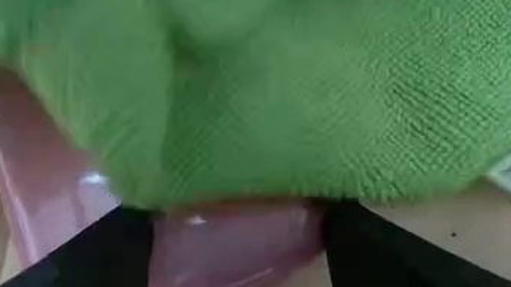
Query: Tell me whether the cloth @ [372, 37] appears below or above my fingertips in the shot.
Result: The cloth @ [372, 37] appears above the fingertips in the shot.
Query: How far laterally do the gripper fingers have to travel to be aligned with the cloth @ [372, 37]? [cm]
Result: Close to 3 cm right.
